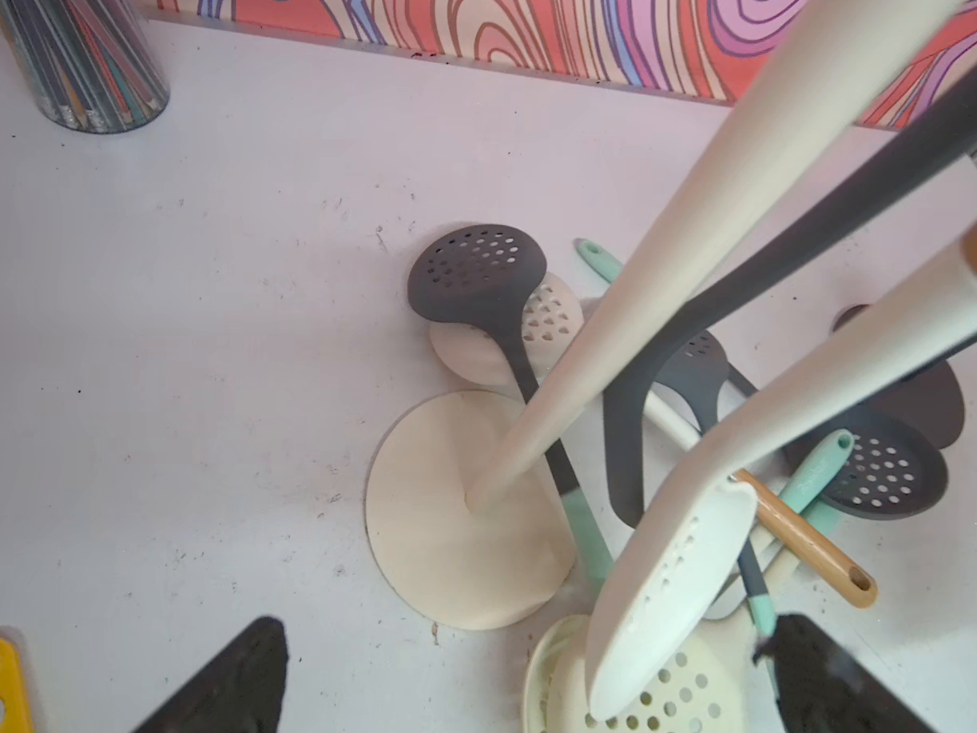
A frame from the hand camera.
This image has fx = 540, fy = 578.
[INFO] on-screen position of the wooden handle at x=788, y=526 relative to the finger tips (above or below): above
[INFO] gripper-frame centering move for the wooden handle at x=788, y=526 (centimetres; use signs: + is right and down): 16.8, 16.5
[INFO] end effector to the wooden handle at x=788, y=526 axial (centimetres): 19.7
